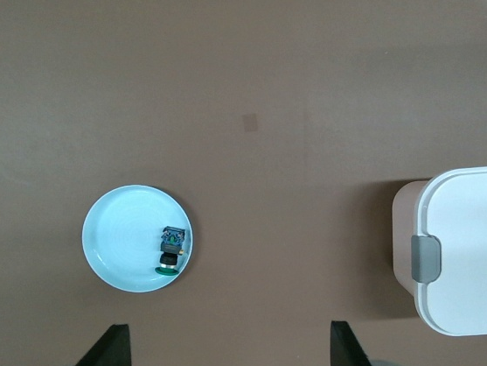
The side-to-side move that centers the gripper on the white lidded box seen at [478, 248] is 32 cm to the right.
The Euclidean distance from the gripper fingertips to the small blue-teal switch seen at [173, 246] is 42 cm.
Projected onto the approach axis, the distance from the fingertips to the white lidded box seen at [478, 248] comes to 30 cm.
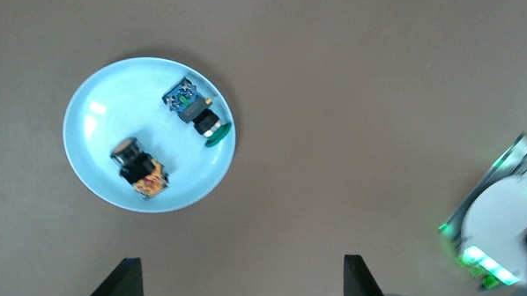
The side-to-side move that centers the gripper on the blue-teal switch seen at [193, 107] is 7 cm to the left.
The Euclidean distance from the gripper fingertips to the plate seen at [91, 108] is 29 cm.
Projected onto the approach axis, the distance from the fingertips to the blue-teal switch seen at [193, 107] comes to 21 cm.
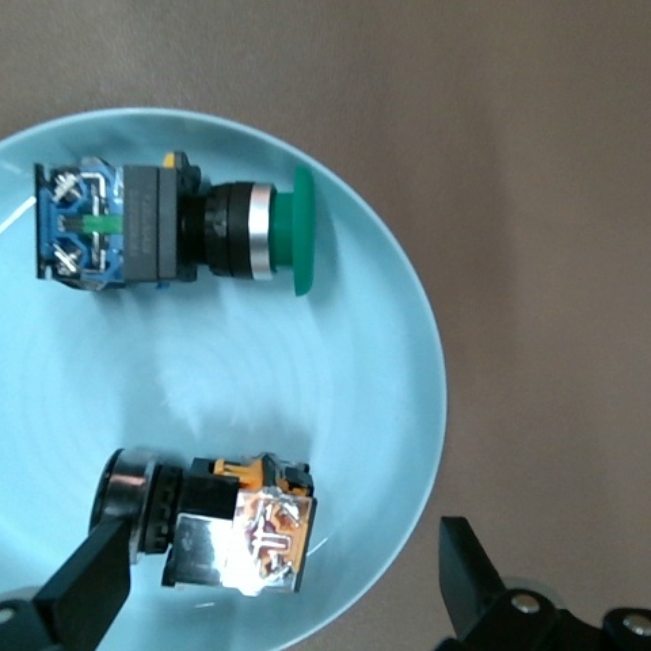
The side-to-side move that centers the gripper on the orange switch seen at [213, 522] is 2 cm to the left.
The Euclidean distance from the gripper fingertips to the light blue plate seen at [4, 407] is 11 cm.
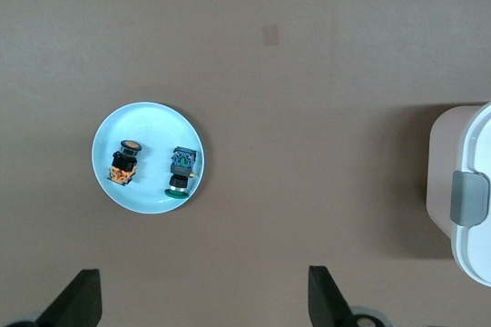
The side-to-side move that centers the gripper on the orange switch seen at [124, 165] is 16 cm to the left.
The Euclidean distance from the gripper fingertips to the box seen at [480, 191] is 39 cm.
